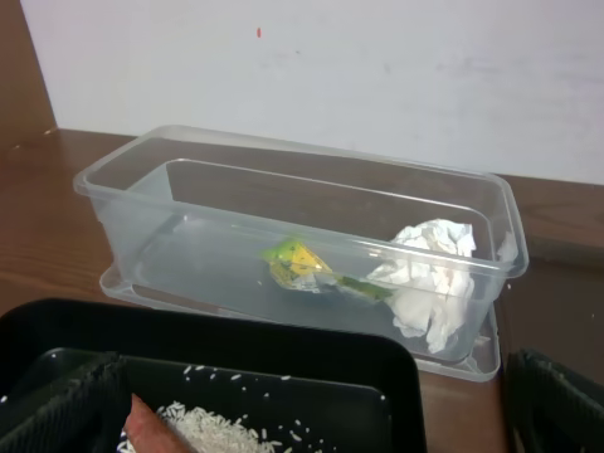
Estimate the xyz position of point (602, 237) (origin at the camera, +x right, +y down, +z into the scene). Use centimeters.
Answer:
(34.0, 1.2, 44.8)

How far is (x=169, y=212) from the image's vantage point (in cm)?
28.3

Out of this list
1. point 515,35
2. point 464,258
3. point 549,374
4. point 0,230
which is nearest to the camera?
point 549,374

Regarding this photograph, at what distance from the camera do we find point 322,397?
27.1 centimetres

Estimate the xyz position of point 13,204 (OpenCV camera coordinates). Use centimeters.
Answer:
(-33.4, -2.6, 48.0)

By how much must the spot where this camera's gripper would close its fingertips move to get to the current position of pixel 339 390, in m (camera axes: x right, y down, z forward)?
(0.023, 0.077, 0.180)

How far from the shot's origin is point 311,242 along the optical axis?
0.26 metres

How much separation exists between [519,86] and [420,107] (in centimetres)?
12.6

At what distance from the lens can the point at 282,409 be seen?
263mm

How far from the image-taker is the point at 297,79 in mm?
574

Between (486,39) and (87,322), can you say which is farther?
(486,39)

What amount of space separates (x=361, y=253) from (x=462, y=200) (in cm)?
13.9

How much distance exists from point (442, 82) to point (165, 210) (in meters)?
0.42

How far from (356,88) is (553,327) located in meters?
0.39

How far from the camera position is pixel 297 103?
591mm

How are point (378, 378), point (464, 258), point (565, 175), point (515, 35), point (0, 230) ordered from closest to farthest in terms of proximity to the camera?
point (464, 258) < point (378, 378) < point (0, 230) < point (515, 35) < point (565, 175)

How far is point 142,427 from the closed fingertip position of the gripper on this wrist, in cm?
17.9

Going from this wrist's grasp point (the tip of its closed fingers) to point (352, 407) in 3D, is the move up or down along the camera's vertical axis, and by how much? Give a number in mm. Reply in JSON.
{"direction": "down", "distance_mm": 84}

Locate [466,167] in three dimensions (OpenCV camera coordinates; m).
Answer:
(0.240, -0.086, 0.589)

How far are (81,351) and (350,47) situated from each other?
464mm

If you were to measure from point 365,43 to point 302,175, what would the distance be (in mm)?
256

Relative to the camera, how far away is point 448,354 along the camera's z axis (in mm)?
293

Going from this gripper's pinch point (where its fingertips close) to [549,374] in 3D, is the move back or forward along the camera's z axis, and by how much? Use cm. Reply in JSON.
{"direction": "back", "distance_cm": 1.7}

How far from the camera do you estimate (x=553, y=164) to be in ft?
1.84

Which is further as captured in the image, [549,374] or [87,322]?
[87,322]

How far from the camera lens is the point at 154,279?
340 millimetres
